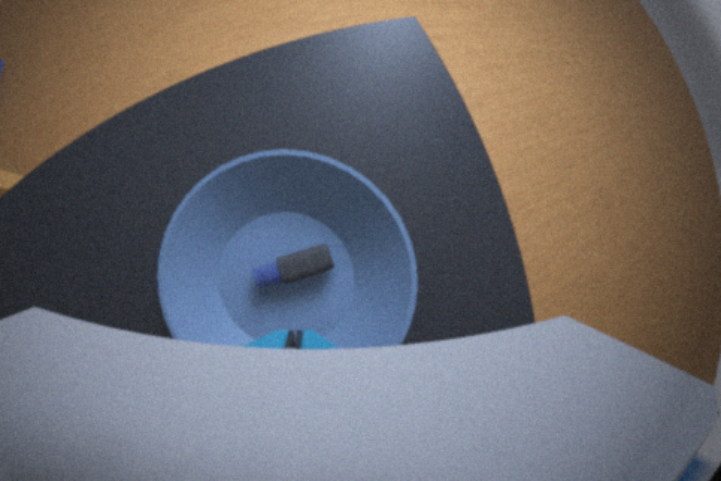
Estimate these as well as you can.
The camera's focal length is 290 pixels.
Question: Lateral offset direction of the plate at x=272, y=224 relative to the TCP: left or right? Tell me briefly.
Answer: The plate at x=272, y=224 lies to the gripper's left.

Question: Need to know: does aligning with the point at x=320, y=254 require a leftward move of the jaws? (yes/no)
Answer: no

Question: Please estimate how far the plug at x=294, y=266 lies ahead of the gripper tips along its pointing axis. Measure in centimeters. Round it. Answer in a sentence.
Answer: Ignoring sideways offset, the plug at x=294, y=266 is ahead of the fingertips along the tool axis by 4 cm.

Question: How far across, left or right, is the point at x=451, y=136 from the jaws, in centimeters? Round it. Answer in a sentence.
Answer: With respect to the gripper tips, the lateral displacement of the point at x=451, y=136 is 10 cm right.

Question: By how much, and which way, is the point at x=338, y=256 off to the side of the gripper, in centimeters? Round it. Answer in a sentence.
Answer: The lateral move that lines the hand up with the point at x=338, y=256 is 2 cm right.

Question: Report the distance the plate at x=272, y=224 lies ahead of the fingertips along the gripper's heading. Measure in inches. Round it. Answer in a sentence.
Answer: The fingertips would draw level with the plate at x=272, y=224 after a forward move of 2 in.

